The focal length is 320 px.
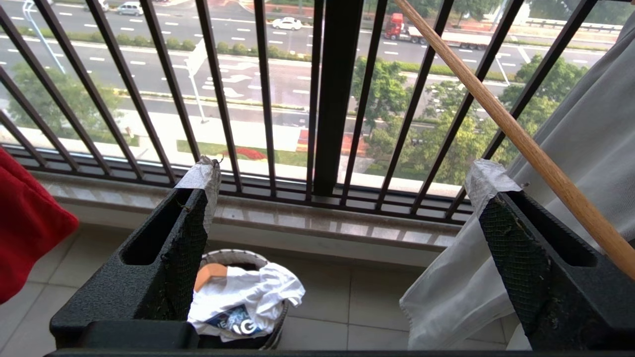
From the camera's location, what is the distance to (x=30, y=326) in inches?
39.59

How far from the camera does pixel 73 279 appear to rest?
1094 millimetres

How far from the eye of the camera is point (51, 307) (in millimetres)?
1045

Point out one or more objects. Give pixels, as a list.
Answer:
- laundry basket [233,256]
- white printed T-shirt [243,298]

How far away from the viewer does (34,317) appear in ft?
3.350
